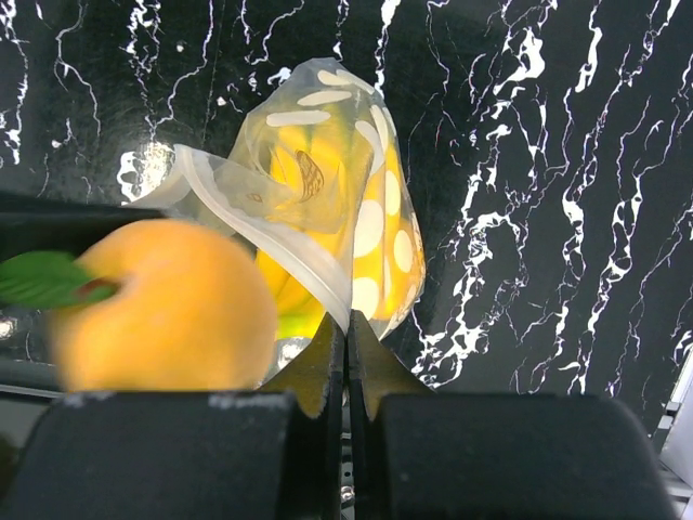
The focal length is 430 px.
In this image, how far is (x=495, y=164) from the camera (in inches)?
14.66

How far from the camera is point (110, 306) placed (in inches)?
5.03

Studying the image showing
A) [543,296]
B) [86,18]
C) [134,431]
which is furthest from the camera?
[543,296]

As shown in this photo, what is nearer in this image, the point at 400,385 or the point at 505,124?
the point at 400,385

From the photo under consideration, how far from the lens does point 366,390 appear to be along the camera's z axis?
0.080 m

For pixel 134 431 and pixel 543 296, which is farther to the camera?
pixel 543 296

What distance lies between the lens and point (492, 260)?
0.394m

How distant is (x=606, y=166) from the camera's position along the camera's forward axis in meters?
0.382

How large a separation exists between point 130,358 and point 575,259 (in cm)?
39.5

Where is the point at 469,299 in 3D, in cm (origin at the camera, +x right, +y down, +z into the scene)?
(11.2, 3.3, 40.1)

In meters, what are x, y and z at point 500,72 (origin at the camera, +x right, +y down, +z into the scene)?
(0.126, -0.162, 0.354)

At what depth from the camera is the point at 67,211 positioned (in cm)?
14.5

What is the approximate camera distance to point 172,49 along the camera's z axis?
327 mm

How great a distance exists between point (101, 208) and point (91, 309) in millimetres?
48

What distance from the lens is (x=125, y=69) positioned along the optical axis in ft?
1.074

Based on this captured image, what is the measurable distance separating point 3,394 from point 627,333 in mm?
601

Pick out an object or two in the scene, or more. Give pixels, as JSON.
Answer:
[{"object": "zipper", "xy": [271, 244]}, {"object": "bananas", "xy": [325, 206]}, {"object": "bag", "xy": [357, 163]}]

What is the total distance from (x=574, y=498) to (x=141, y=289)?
0.427 feet
